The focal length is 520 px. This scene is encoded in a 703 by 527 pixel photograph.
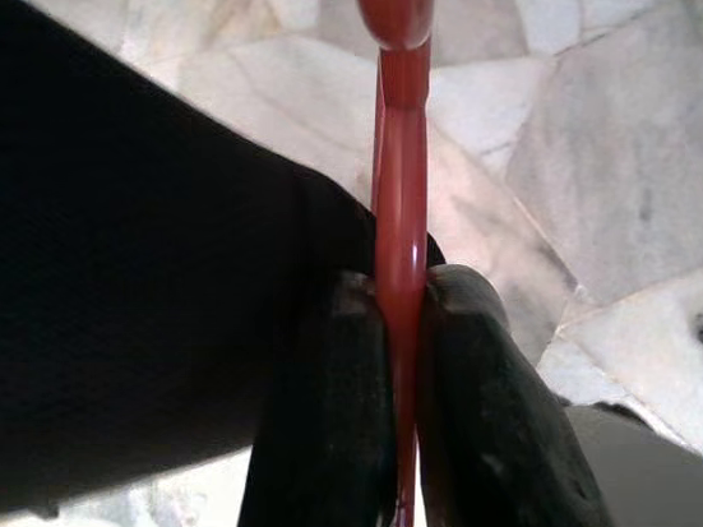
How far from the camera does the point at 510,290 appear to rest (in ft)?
2.071

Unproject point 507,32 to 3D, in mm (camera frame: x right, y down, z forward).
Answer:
(208, -309, 686)

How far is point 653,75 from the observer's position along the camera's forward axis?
2.095 ft

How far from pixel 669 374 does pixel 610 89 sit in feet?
1.160

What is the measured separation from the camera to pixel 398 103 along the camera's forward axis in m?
0.082

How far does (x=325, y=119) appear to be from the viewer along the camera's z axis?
724mm

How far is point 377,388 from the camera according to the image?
0.061 metres

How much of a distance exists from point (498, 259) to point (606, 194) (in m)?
0.153

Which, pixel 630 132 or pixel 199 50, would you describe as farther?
pixel 199 50

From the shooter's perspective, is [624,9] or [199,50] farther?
[199,50]

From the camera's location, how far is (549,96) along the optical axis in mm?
661

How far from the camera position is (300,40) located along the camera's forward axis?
758mm

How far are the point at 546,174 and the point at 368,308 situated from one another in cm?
63.3

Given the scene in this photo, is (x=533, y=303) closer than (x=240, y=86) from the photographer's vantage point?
Yes

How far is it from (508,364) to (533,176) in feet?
2.079

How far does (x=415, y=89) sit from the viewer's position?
0.263 ft

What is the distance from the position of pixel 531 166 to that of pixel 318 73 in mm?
325

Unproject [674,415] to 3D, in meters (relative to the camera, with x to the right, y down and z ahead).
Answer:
(0.362, 0.170, 0.574)

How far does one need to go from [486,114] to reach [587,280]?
247 mm

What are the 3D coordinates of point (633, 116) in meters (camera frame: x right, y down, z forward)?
(0.351, -0.183, 0.636)

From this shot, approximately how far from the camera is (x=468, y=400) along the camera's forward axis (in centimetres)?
6.0
